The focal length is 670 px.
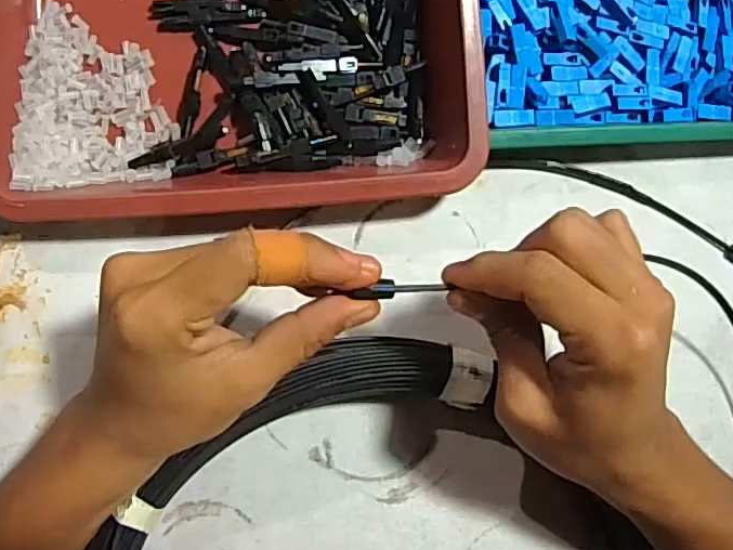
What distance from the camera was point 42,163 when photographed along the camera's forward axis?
0.32m

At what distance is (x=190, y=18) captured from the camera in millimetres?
341

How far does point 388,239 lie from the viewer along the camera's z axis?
0.36 meters

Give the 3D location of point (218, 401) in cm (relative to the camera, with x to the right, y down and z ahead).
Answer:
(-5.6, 4.9, 24.9)

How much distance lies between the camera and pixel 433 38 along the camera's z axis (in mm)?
358

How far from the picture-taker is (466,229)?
365 mm

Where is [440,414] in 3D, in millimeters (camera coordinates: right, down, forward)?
(39, 71, 334)

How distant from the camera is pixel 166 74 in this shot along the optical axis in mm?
350

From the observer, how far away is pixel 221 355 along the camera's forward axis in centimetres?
24.5

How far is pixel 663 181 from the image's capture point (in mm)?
382

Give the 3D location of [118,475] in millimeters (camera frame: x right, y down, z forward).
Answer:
(-99, 85, 252)

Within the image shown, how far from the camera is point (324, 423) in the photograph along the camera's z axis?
12.97 inches
